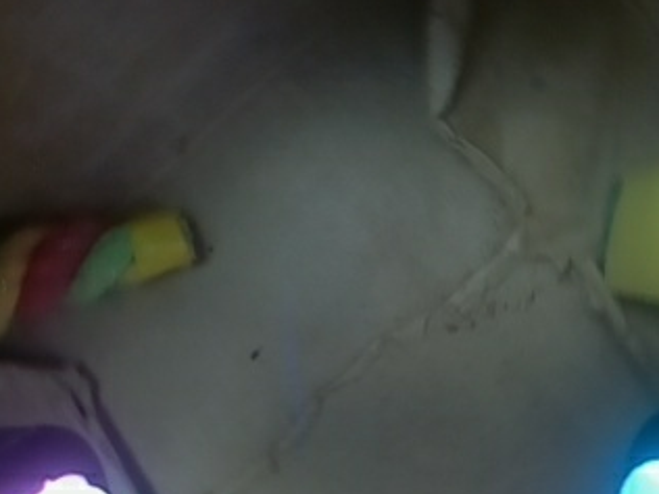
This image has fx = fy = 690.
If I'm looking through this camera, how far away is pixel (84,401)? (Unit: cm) 15.9 centimetres.
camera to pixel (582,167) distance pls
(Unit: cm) 15.4 centimetres.
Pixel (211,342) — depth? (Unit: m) 0.162 metres.
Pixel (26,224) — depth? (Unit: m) 0.150 metres.
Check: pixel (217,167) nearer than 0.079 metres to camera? Nope.
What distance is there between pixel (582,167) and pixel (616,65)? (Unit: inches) 0.9 inches.
